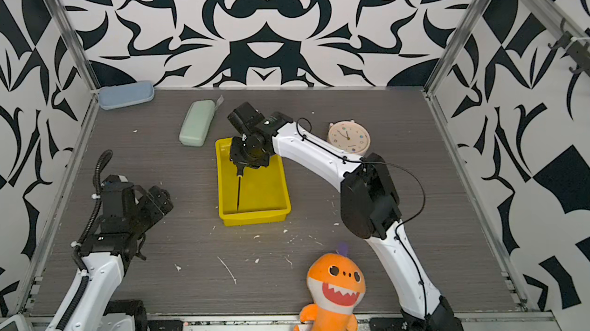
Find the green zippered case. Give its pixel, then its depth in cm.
(196, 127), 108.5 cm
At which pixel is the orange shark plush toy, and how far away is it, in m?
(335, 279), 0.751 m
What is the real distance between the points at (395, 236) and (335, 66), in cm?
71.1
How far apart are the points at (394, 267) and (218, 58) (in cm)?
82.0
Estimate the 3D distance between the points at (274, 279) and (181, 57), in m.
0.746
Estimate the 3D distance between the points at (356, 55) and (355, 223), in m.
0.724
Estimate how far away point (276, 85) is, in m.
1.277
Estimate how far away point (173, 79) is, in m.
1.255
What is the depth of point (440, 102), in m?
1.255
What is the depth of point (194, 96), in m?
1.221
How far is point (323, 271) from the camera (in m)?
0.768
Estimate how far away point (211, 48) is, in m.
1.157
